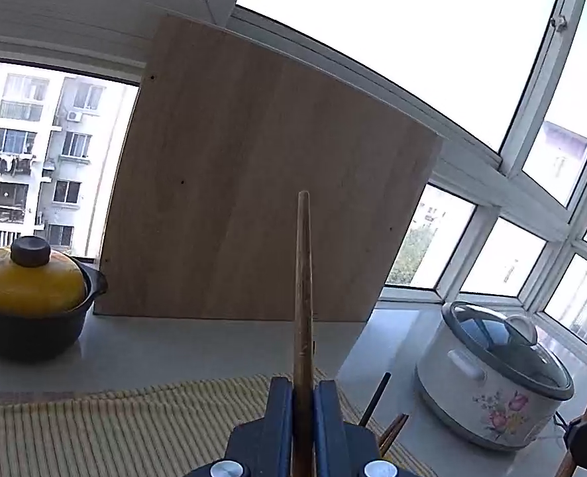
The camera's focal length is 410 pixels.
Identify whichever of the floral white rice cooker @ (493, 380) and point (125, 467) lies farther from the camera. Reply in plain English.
That would be the floral white rice cooker @ (493, 380).
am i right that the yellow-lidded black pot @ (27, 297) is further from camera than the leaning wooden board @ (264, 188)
Nope.
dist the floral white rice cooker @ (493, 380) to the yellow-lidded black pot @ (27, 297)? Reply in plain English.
Around 59 cm, point to point.
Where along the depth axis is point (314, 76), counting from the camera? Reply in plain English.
That's 55 cm.
